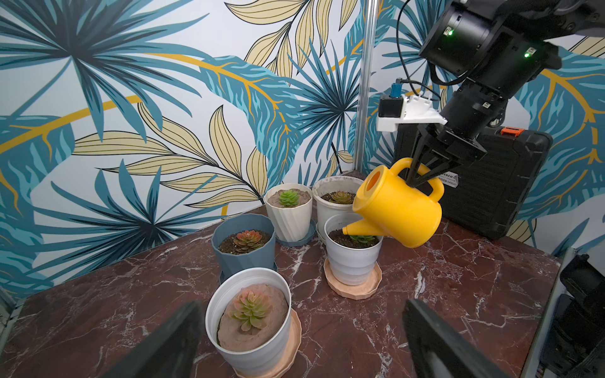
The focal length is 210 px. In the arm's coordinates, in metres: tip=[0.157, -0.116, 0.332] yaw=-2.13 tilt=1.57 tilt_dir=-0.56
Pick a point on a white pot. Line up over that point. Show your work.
White pot: pixel (352, 261)
Going straight down, the gripper lands: below the picture
Error right in the picture ≈ 0.103 m
Error up in the picture ≈ 0.263 m
Picture right, in the arm's axes = (cos(yaw), sin(yaw)) = (cos(-2.13), sin(-2.13)) = (-0.531, -0.848)
Picture up, in the arm's axes = (-sin(yaw), cos(yaw)) = (0.848, -0.531)
Move = error right × picture right + error up × picture up = 0.103 × (-0.531, -0.848) + 0.263 × (0.848, -0.531) = (0.168, -0.227) m
Target = tip + move = (0.157, -0.116) + (0.168, -0.227) = (0.325, -0.343) m
Distance to move = √(0.168² + (-0.227)²) = 0.282 m
Already lined up (within 0.02 m)? 0.282 ≥ 0.02, so no
